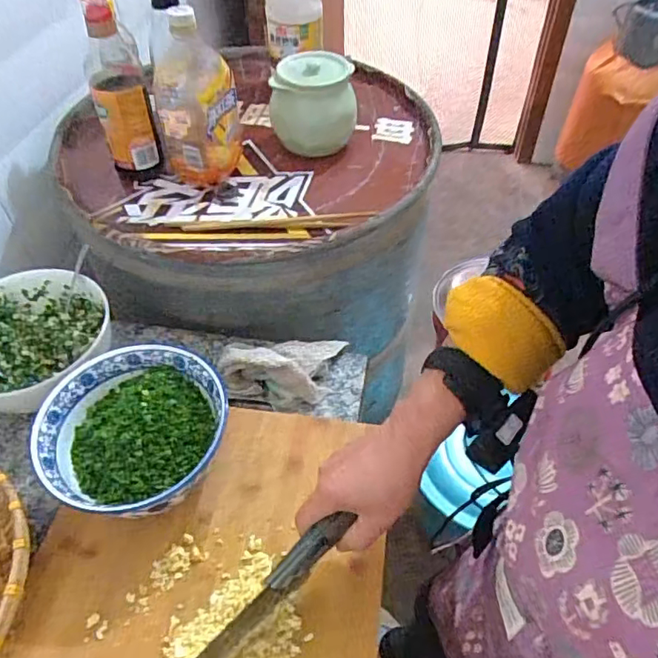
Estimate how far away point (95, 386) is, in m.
0.500
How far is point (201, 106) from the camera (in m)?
0.641
